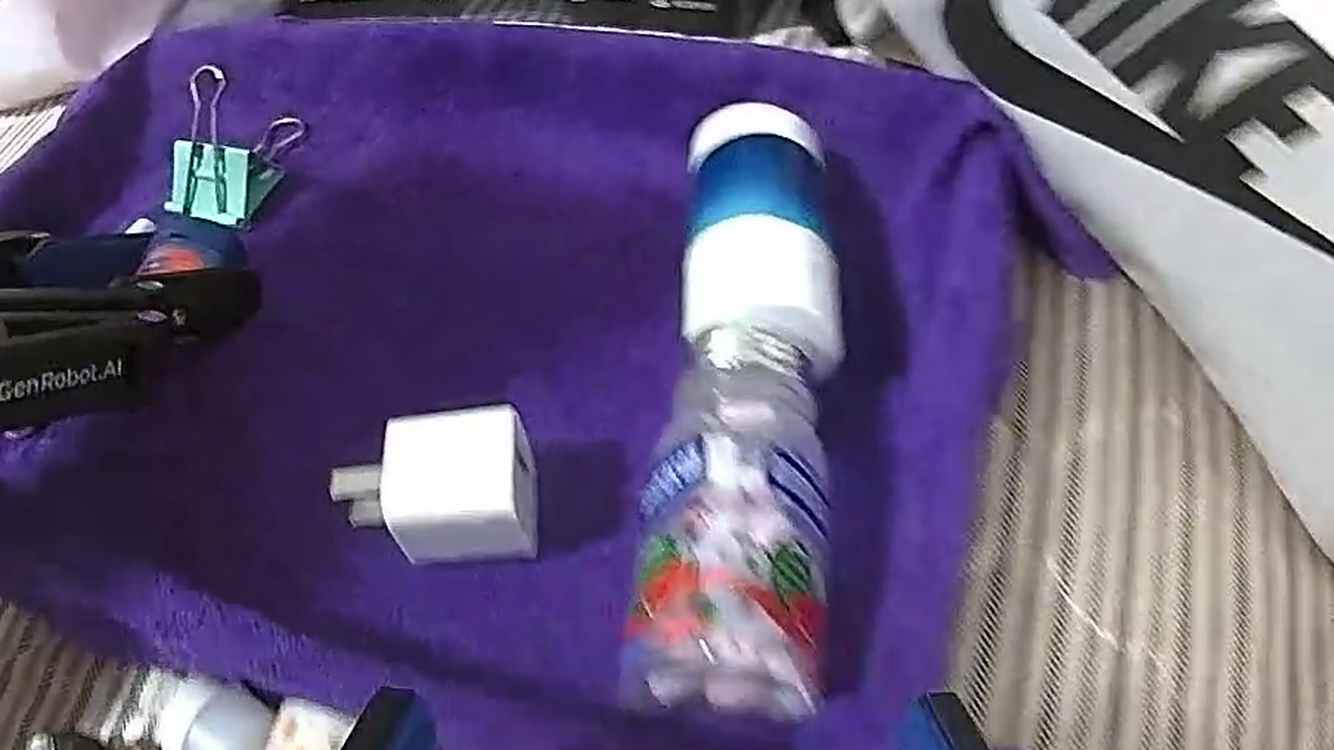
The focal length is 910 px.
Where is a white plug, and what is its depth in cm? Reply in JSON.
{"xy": [447, 486], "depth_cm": 18.2}
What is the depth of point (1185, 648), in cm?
18.1
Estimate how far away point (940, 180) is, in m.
0.226
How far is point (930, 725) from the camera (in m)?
0.103
